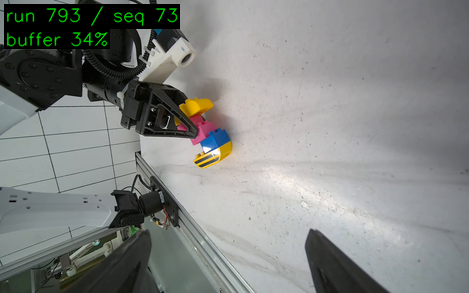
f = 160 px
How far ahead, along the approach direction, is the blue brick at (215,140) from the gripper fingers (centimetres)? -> 15.5 cm
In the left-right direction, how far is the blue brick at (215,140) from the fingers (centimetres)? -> Left by 2.0 cm
